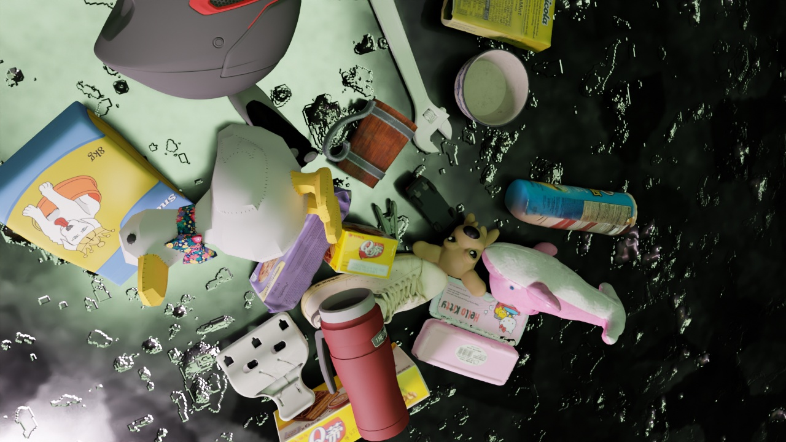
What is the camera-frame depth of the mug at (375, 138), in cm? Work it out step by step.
Edges: (390, 107), (343, 171)
Actual size across the view ~ 11.5 cm
Size in the image = sqrt((390 - 343)**2 + (171 - 107)**2) = 79 px
Focal length ~ 560 px
Depth = focal length * actual size / size in the image = 560 * 11.5 / 79 = 81.5 cm
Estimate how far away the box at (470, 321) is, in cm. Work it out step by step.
Edges: (424, 322), (517, 361)
Actual size across the view ~ 17.5 cm
Size in the image = sqrt((517 - 424)**2 + (361 - 322)**2) = 101 px
Depth = focal length * actual size / size in the image = 560 * 17.5 / 101 = 97.0 cm
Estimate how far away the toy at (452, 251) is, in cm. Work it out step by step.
Edges: (413, 244), (485, 293)
Actual size across the view ~ 13.9 cm
Size in the image = sqrt((485 - 413)**2 + (293 - 244)**2) = 87 px
Depth = focal length * actual size / size in the image = 560 * 13.9 / 87 = 89.5 cm
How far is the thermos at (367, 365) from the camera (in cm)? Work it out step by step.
Edges: (337, 292), (380, 441)
Actual size across the view ~ 21.6 cm
Size in the image = sqrt((380 - 337)**2 + (441 - 292)**2) = 155 px
Depth = focal length * actual size / size in the image = 560 * 21.6 / 155 = 78.0 cm
